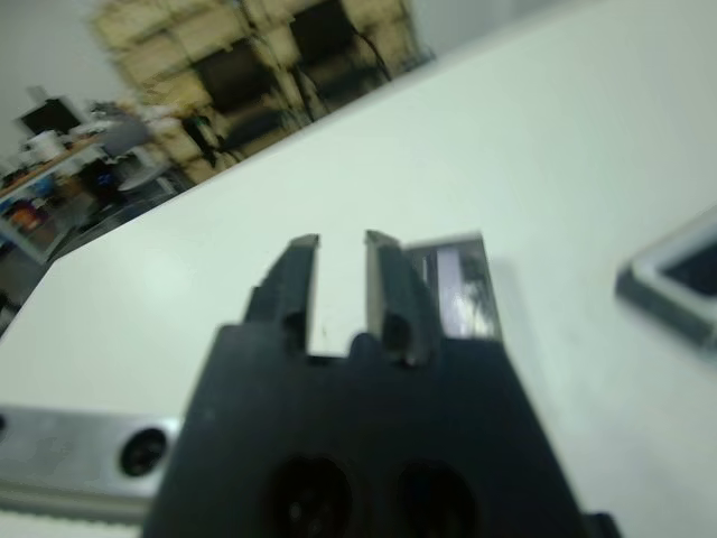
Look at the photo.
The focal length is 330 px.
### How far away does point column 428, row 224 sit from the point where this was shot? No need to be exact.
0.35 m

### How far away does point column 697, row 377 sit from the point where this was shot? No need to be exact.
0.17 m

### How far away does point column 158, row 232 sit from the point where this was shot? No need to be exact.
0.56 m

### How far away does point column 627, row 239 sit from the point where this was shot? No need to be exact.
0.25 m

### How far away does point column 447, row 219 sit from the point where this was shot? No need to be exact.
0.34 m

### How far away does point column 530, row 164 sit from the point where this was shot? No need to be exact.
0.38 m

